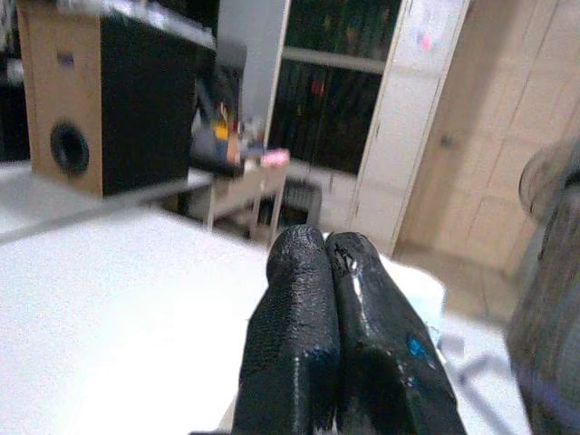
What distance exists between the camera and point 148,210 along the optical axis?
778 millimetres

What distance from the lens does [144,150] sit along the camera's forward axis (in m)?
0.819

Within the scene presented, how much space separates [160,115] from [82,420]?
660 mm

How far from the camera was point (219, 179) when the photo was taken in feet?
3.548

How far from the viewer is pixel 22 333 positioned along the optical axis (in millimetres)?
396

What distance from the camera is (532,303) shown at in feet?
2.624

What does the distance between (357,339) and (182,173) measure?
3.141 feet

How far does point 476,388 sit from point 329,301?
468mm

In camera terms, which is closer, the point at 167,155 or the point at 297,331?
the point at 297,331

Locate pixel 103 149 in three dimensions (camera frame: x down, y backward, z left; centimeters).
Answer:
(-14.0, -72.7, 37.6)

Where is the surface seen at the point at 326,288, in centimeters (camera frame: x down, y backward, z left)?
(1.3, -6.9, -0.6)

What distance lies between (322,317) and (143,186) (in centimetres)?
86.8

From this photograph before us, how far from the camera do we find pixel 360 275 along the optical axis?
0.233 ft

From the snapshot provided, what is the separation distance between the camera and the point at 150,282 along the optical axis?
527 mm

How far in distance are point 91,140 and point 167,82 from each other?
0.207 meters

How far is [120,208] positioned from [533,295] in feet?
2.957

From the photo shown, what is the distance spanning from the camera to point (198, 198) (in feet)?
3.599

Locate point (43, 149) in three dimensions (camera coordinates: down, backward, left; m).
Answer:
(-0.152, -0.796, 0.544)

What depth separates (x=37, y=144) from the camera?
79.8 cm
